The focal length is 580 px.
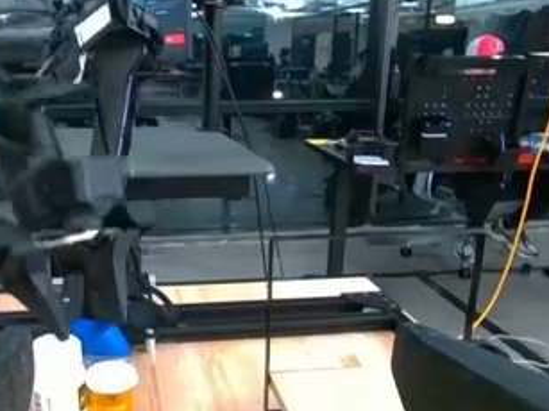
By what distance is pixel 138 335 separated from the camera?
67.3 cm

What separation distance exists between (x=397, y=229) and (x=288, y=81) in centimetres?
111.1

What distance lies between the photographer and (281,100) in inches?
145.17

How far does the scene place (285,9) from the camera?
143.61 inches

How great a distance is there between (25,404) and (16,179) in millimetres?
370

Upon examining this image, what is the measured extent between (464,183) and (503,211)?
0.351 m

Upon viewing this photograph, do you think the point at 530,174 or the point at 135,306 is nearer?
the point at 135,306

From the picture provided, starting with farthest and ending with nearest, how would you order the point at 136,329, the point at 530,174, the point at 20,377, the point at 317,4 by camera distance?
the point at 317,4, the point at 530,174, the point at 136,329, the point at 20,377

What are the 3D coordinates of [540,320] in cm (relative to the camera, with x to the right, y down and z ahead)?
(119.7, 53.7, 287.6)

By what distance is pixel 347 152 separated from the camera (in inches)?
103.02

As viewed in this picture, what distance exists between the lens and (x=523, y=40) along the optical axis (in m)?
3.945

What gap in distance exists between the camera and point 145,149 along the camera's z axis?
1.288 metres

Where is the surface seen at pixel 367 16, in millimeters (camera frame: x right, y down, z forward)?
(535, -1132, 3751)

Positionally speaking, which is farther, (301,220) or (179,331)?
(301,220)

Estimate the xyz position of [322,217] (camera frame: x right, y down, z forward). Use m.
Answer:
(0.294, 0.081, 3.891)

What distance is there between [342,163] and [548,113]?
858 mm

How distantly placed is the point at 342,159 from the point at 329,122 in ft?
4.068

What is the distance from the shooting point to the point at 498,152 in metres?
2.489

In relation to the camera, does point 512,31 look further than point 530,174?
Yes

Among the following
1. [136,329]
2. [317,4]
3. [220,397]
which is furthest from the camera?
[317,4]

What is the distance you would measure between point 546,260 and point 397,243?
0.799m

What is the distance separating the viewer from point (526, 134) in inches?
102.79

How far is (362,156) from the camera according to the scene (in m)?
2.570
